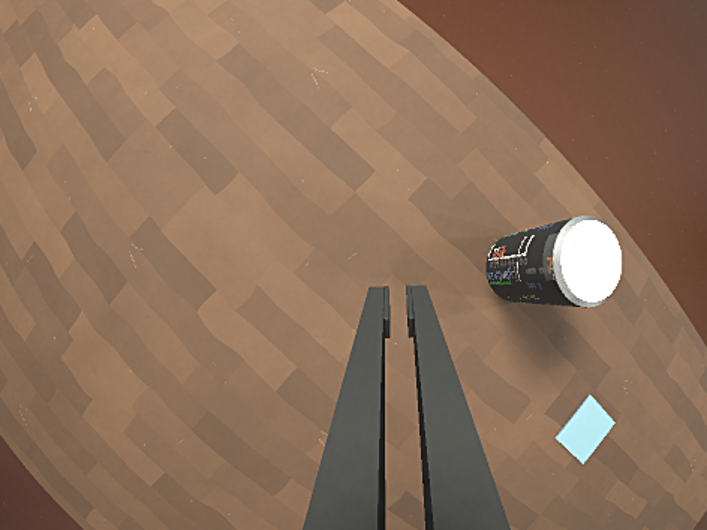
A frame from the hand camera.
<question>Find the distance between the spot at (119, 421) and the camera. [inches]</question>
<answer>12.5 in or so.</answer>
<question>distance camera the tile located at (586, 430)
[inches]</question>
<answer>Its depth is about 13.9 in.</answer>
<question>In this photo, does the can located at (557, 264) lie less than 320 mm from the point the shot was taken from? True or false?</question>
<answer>true</answer>
